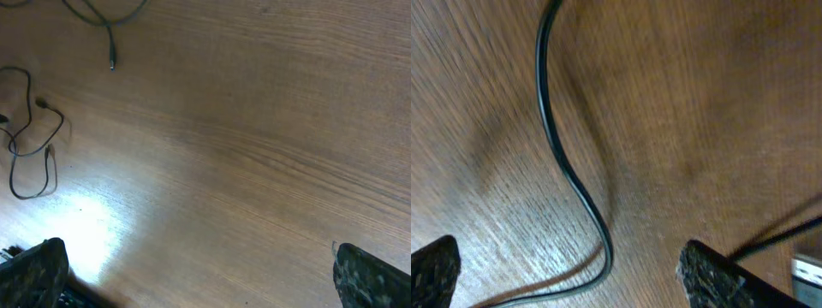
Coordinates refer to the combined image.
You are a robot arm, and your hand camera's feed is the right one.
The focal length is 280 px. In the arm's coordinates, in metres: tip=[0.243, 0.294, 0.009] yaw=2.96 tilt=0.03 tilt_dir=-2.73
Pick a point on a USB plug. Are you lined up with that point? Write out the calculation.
USB plug: pixel (814, 273)
Where the gripper would land: (573, 215)
Gap right in the picture ≈ 0.115 m
Gap up in the picture ≈ -0.034 m
Picture right, in the arm's axes = (cos(yaw), sin(yaw)) = (cos(2.96), sin(2.96)) = (-0.984, 0.181)
Picture up, in the arm's axes = (-sin(yaw), cos(yaw)) = (-0.181, -0.984)
Move = gap right · picture right + gap up · picture up = 0.115 · (-0.984, 0.181) + (-0.034) · (-0.181, -0.984) = (-0.107, 0.054) m
Goal = tip + move = (0.243, 0.294) + (-0.107, 0.054) = (0.136, 0.348) m
Length of the move = √((-0.107)² + 0.054²) = 0.120 m
Lined up (within 0.02 m)? 0.120 ≥ 0.02, so no
